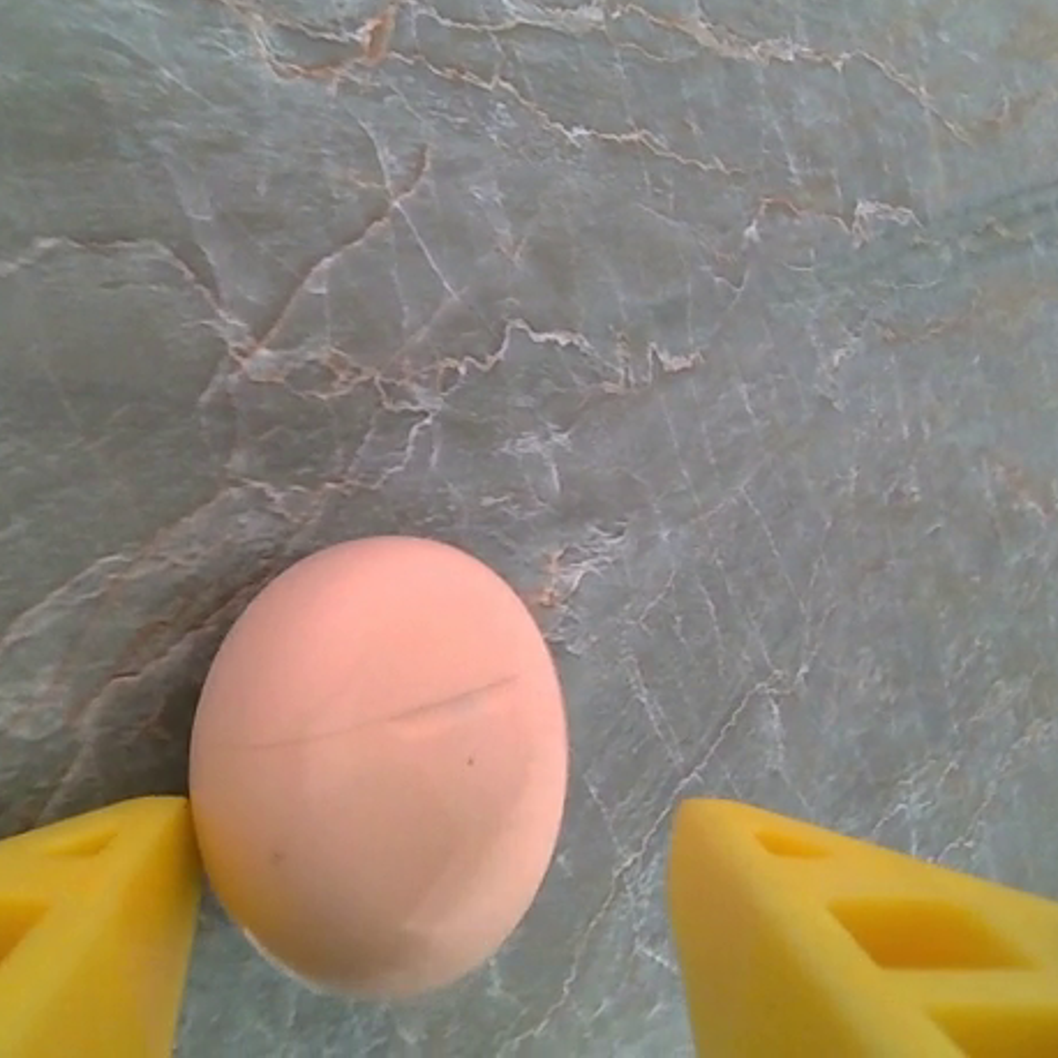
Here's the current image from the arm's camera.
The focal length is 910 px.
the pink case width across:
4.2 cm
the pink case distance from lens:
8.8 cm
